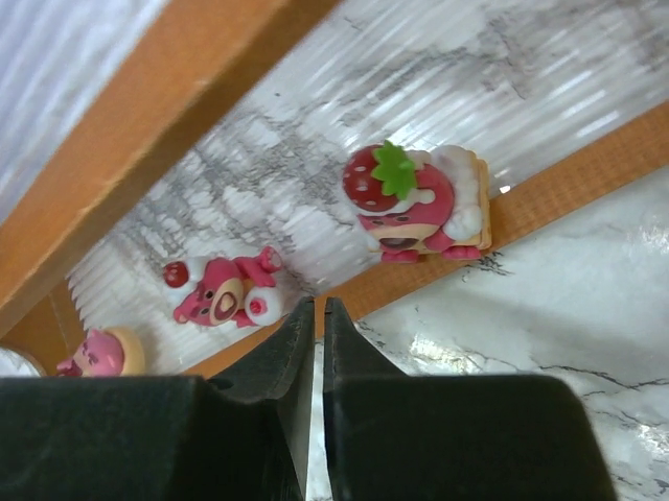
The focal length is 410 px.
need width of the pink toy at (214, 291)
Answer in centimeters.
3.2 centimeters.
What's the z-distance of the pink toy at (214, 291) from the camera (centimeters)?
20.0 centimeters.
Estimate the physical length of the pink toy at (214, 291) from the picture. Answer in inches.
2.0 inches.
